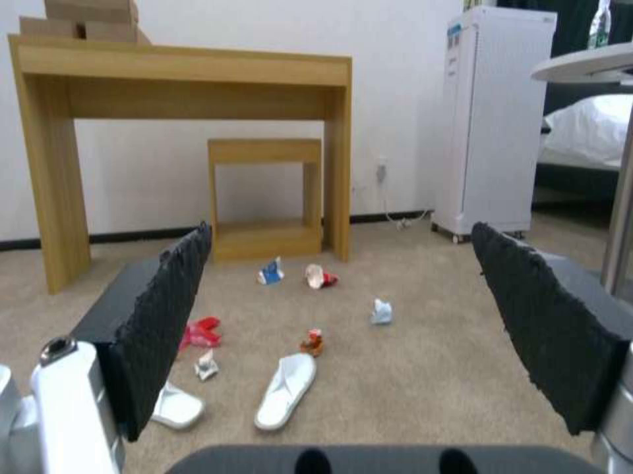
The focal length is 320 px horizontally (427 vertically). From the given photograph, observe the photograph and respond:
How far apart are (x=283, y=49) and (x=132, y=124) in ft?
3.218

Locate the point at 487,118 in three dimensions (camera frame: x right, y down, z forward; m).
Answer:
(0.989, -0.517, 1.820)

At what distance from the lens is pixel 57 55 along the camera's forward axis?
47.61 inches

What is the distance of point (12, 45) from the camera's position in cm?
116.7

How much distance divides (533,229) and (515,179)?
48.0cm

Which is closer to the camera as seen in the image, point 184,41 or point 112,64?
point 112,64

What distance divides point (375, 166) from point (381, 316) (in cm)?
134.1

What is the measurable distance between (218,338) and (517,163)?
6.152ft

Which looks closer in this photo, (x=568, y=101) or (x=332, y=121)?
(x=332, y=121)

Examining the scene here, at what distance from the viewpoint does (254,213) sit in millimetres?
2130

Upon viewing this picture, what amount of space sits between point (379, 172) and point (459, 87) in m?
0.688

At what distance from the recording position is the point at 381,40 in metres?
2.177

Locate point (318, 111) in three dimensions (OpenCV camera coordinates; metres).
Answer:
(0.005, -0.555, 1.858)

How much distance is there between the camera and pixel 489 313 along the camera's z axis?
1.237 meters

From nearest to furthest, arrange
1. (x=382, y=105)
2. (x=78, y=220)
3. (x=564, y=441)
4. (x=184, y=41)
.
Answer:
(x=564, y=441)
(x=78, y=220)
(x=184, y=41)
(x=382, y=105)

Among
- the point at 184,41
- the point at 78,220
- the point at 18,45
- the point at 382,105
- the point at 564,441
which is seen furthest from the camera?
the point at 382,105

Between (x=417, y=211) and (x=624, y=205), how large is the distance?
4.271 ft

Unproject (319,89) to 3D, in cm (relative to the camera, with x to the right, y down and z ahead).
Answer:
(1.2, -64.1, 181.8)

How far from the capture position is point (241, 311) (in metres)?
1.225

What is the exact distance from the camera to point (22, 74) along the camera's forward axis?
118.5cm

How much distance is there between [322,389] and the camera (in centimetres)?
86.9

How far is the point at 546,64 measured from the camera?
4.052ft
